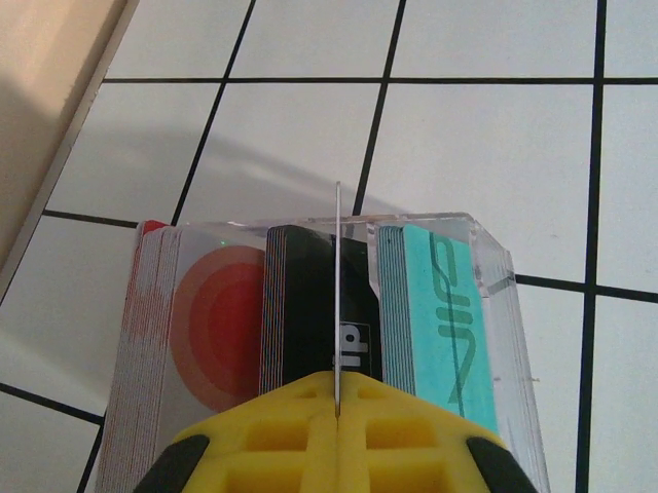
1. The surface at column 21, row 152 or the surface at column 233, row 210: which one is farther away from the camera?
The surface at column 21, row 152 is further.
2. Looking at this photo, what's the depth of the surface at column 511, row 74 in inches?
It's roughly 7.8 inches from the lens.
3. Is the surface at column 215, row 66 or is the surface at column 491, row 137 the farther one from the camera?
The more distant is the surface at column 215, row 66.
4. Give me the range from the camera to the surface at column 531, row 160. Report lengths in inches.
Estimated at 7.2 inches.
